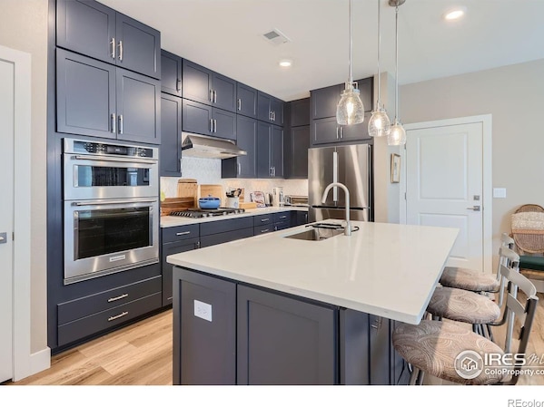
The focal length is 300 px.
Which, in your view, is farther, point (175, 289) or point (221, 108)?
point (221, 108)

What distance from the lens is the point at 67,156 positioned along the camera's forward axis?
2.14 meters

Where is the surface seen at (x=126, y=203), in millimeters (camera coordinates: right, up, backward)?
(-1222, 0, -2514)

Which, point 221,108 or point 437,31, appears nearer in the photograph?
point 437,31

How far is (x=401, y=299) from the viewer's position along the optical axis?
3.14ft

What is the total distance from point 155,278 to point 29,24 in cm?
210

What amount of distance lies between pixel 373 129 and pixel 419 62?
184 cm

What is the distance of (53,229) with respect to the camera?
2087mm

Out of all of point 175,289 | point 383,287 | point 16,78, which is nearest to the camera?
point 383,287

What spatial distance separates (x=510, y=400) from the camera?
2.83 feet

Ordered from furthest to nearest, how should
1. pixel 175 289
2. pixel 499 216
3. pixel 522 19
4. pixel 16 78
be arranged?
pixel 499 216 → pixel 522 19 → pixel 16 78 → pixel 175 289

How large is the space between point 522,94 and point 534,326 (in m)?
2.60

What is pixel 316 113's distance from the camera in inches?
169

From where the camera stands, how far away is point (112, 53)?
2378 millimetres

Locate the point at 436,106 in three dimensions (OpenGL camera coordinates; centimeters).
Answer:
(221, 130, -396)

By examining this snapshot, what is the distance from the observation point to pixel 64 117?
211 centimetres

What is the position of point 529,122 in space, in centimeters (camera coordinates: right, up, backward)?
(300, 94, -343)

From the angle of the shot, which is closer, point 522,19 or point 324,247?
point 324,247

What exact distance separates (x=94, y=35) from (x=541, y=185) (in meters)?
4.70

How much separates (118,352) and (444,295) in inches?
90.4

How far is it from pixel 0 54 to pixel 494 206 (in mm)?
4856

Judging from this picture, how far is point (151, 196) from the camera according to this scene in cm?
269

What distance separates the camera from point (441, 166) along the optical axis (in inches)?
156
